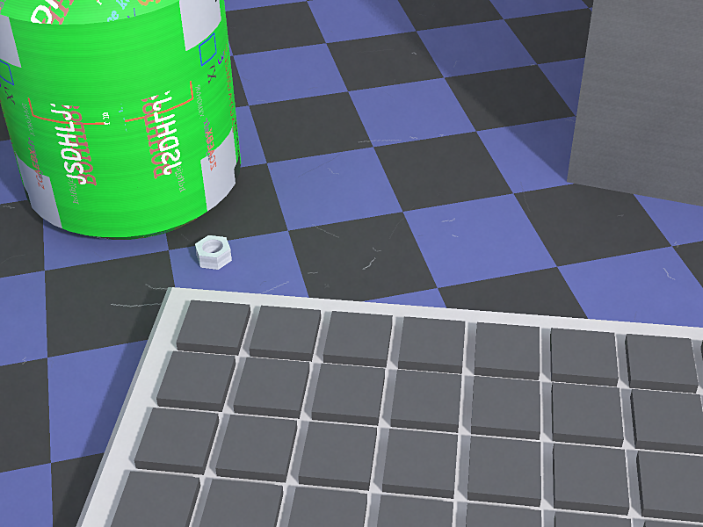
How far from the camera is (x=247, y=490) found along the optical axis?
23.2 centimetres

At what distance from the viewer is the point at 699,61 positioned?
0.992ft

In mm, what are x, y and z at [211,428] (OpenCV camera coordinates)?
(-33, 39, 245)

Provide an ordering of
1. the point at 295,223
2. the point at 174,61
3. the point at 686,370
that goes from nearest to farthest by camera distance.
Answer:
the point at 686,370 → the point at 174,61 → the point at 295,223

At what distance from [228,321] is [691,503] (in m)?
0.121

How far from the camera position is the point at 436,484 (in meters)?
0.232

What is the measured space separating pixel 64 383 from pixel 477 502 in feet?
0.384

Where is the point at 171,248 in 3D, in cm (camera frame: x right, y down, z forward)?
(-5.5, -0.5, 32.2)

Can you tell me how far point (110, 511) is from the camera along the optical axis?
0.760 feet

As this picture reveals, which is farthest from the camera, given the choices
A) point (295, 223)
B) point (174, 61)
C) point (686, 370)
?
point (295, 223)

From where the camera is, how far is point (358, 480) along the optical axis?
9.19 inches

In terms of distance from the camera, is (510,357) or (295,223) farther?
(295,223)

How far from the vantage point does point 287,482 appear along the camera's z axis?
237 millimetres

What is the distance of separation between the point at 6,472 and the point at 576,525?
138 mm

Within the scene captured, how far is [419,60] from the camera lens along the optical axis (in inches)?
15.93

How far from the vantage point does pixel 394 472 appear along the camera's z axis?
0.235 metres

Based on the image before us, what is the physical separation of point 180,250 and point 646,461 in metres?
0.154

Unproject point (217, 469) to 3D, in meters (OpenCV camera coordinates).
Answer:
(-0.030, 0.047, 0.237)

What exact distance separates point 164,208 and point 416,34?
0.505 ft

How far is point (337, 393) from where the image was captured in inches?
9.95

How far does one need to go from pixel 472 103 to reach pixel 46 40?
164 mm

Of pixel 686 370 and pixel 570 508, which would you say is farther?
pixel 686 370
